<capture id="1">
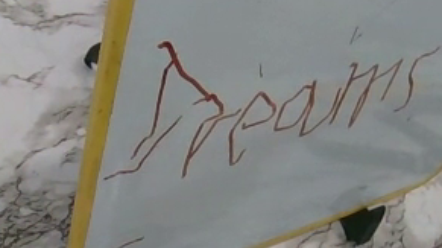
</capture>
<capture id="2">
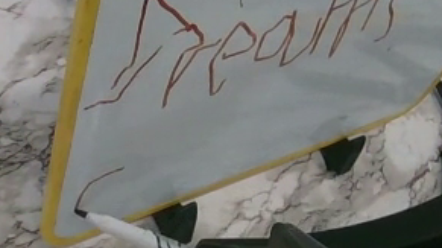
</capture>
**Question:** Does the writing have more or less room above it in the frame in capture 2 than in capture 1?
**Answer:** less

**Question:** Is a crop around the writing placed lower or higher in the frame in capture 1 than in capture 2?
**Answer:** lower

